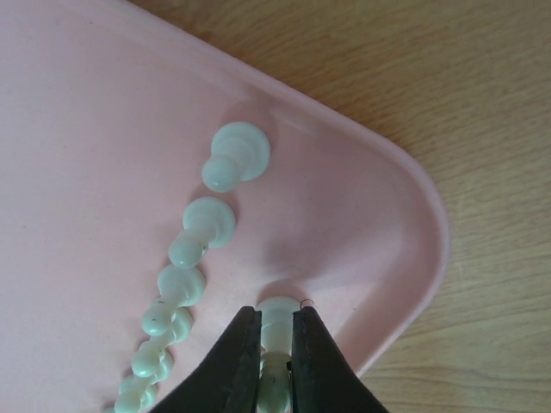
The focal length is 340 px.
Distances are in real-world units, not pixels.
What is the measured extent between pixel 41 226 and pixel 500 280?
15.0cm

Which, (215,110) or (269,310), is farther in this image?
(269,310)

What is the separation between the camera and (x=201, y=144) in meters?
0.10

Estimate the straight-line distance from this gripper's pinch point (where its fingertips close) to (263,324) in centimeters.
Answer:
1.3

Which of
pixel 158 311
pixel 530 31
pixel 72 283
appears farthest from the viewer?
pixel 72 283

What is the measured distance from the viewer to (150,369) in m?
0.10

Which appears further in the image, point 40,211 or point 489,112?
point 40,211

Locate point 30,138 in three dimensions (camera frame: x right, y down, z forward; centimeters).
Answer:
(-7.6, -2.1, 10.3)

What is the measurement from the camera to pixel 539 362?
0.11 meters

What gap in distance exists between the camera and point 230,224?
0.325 feet

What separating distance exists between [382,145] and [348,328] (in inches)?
2.51

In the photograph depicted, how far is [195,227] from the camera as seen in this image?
0.10 metres

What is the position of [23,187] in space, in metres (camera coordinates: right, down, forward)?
(-0.084, -0.006, 0.110)

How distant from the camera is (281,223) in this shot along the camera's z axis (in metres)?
0.10

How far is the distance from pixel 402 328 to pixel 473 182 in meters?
0.04

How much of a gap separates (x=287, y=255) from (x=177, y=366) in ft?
0.23

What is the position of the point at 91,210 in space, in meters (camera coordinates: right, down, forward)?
(-0.060, 0.001, 0.110)

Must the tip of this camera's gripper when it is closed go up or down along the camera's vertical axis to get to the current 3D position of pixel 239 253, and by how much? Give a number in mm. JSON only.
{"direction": "up", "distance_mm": 19}

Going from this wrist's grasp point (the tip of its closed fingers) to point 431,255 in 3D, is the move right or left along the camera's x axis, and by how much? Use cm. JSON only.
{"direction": "right", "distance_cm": 4.0}

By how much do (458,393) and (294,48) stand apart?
0.13 metres

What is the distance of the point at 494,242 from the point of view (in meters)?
0.10

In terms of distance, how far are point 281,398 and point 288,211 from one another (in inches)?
1.90

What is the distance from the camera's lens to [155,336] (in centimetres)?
11.0

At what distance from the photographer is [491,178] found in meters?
0.09

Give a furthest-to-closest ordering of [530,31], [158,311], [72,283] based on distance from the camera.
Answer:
[72,283]
[158,311]
[530,31]

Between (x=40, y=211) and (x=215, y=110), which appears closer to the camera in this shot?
(x=215, y=110)

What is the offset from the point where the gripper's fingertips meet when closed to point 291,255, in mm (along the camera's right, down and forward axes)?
(4, -19, 9)
